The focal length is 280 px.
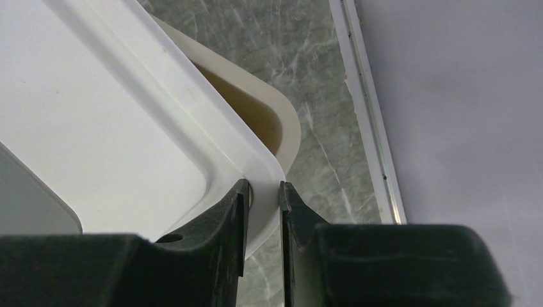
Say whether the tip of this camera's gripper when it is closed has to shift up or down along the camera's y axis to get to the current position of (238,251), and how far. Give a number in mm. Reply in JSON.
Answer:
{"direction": "down", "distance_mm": 25}

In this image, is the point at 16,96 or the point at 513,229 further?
the point at 513,229

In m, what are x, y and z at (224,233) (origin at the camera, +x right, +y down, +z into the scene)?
(-0.017, 0.026, 0.090)

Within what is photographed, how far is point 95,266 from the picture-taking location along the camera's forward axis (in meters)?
0.032

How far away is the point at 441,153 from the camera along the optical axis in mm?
298

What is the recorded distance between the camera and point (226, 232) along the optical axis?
0.093m

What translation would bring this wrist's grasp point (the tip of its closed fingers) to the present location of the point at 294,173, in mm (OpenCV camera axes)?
(26, 5, 170)

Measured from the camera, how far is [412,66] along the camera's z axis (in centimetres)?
30.7

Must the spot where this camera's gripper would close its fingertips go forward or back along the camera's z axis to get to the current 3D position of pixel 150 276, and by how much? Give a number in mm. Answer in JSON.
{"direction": "back", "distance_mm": 105}

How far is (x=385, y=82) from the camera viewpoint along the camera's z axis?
0.359m

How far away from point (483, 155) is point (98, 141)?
0.977ft

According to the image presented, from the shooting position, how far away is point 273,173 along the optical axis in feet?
0.486

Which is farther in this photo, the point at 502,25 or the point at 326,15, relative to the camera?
the point at 326,15

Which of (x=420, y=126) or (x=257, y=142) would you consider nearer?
(x=257, y=142)

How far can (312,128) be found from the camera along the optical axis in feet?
1.063

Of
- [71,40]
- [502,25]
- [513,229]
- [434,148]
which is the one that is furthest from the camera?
[434,148]

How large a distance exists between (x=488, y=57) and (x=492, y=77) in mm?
16

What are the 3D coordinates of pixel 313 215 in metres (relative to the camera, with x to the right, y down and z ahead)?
(0.013, 0.022, 0.095)

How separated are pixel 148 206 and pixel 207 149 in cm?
4.2

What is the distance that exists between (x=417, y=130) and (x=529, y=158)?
0.121m

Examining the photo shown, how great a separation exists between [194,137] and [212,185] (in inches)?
1.06

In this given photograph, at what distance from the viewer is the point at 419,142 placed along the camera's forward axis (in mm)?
327

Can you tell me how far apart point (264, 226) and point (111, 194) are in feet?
0.267

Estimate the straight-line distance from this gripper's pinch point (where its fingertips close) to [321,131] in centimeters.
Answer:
19.1

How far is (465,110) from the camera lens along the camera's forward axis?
25.6 centimetres

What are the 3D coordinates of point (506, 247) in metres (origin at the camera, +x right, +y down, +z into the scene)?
(0.210, 0.087, 0.250)

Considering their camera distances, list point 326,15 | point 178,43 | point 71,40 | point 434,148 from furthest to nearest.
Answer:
point 326,15
point 434,148
point 178,43
point 71,40
